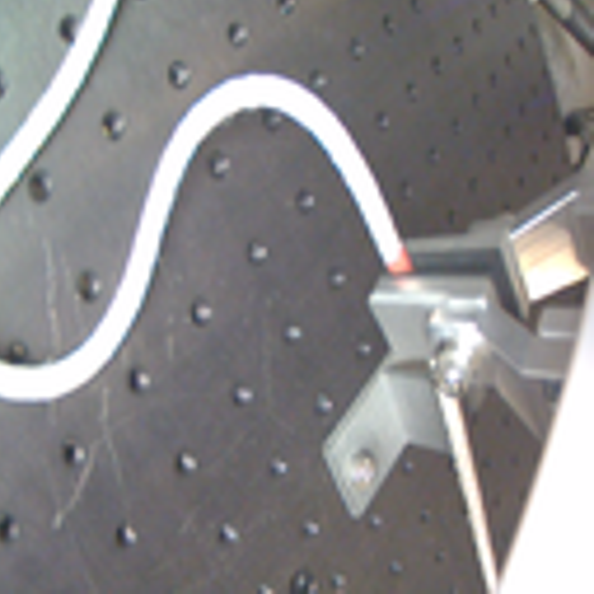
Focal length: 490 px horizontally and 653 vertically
- Distance from the point at (301, 367) to the point at (58, 212)?
1) 23.2 cm
2) 14.4 cm
3) 8.9 cm
- 3
- Between the point at (409, 152) and the point at (58, 212), which is nearer the lens?
1) the point at (58, 212)
2) the point at (409, 152)
- 1
- How much deeper does the point at (376, 474) sit in the image than the point at (273, 437)?
- 2.8 cm
- I'd like the distance from the camera to the point at (343, 554).
1) 18.3 cm
2) 32.7 cm
- 1
- How far off is the point at (301, 367) from whoever took this picture?
1) 24.9 cm
2) 17.0 cm
3) 36.4 cm
- 2
- Need depth of the point at (362, 558) from the camera.
1) 19.0 cm
2) 9.3 cm
- 1
- How much distance lies between the point at (409, 152) and the point at (343, 554), point to point?
1) 7.5 cm
2) 12.8 cm
3) 21.9 cm
- 2
